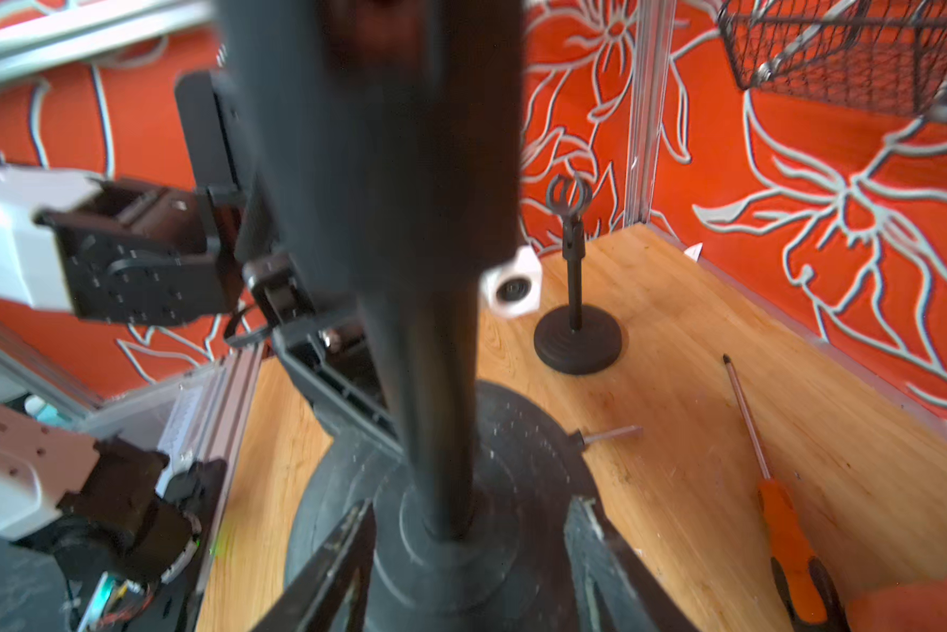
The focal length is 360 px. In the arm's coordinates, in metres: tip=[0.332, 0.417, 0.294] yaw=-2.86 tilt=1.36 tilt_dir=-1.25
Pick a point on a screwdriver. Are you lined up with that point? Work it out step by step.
Screwdriver: pixel (783, 529)
Where the gripper would land if lowered vertically: (492, 563)
Error right in the image ≈ 0.205 m
Error up in the image ≈ 0.081 m
Image right, in the arm's axes = (cos(yaw), sin(yaw)) = (cos(-2.86), sin(-2.86)) = (-0.961, -0.278)
Image up, in the arm's axes = (-sin(yaw), cos(yaw)) = (0.278, -0.961)
Move = error right × image right + error up × image up = 0.205 × (-0.961, -0.278) + 0.081 × (0.278, -0.961) = (-0.174, -0.135) m
Goal = tip + move = (0.332, 0.417) + (-0.174, -0.135) = (0.158, 0.282) m
Length of the move = √((-0.174)² + (-0.135)²) = 0.220 m
Lined up (within 0.02 m)? 0.220 ≥ 0.02, so no
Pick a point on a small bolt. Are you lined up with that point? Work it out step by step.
Small bolt: pixel (611, 434)
Where the gripper would land if lowered vertically: (492, 563)
Error right in the image ≈ 0.103 m
Error up in the image ≈ 0.186 m
Image right, in the arm's axes = (cos(yaw), sin(yaw)) = (cos(-2.86), sin(-2.86)) = (-0.961, -0.278)
Image up, in the arm's axes = (-sin(yaw), cos(yaw)) = (0.278, -0.961)
Move = error right × image right + error up × image up = 0.103 × (-0.961, -0.278) + 0.186 × (0.278, -0.961) = (-0.047, -0.207) m
Goal = tip + move = (0.332, 0.417) + (-0.047, -0.207) = (0.285, 0.210) m
Length of the move = √((-0.047)² + (-0.207)²) = 0.212 m
Lined up (within 0.02 m)? 0.212 ≥ 0.02, so no
